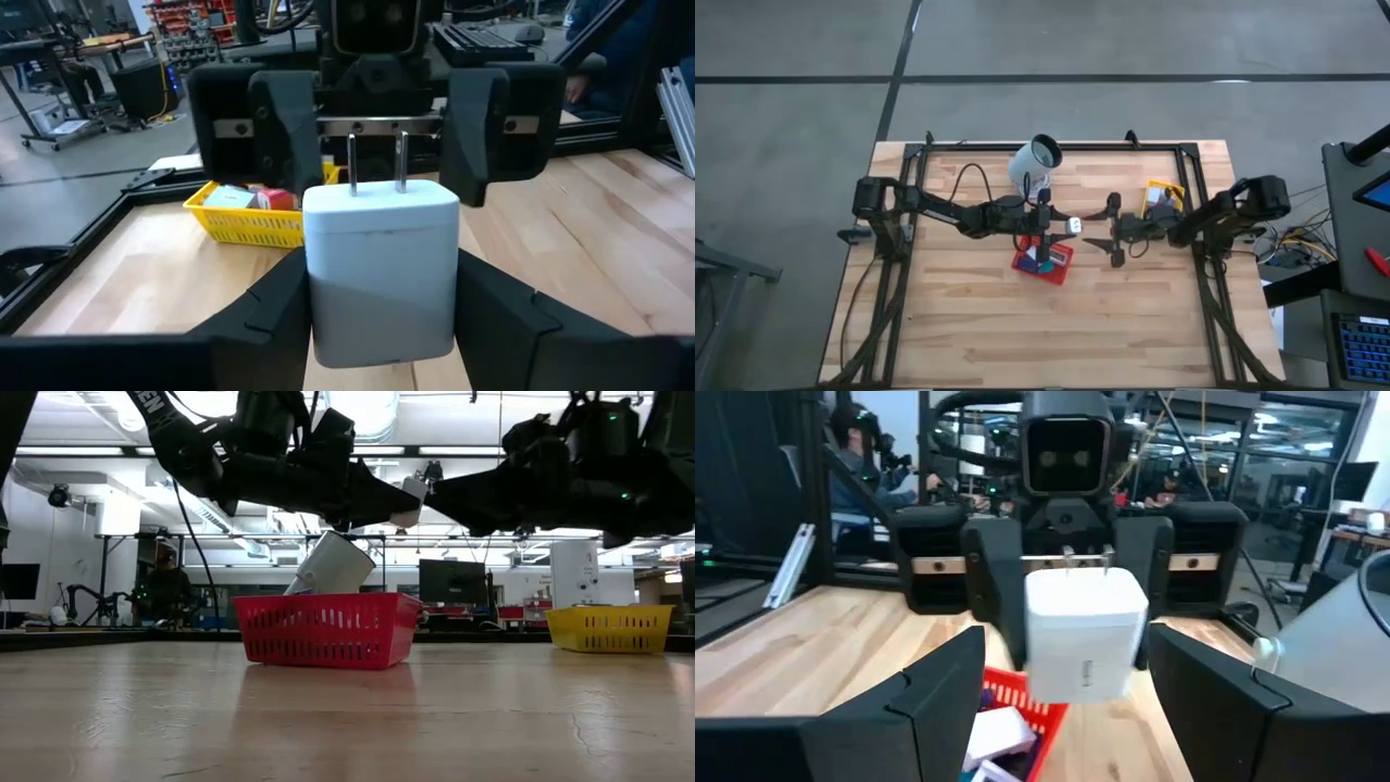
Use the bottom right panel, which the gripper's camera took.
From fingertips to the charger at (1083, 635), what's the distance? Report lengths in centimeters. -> 0.6 centimeters
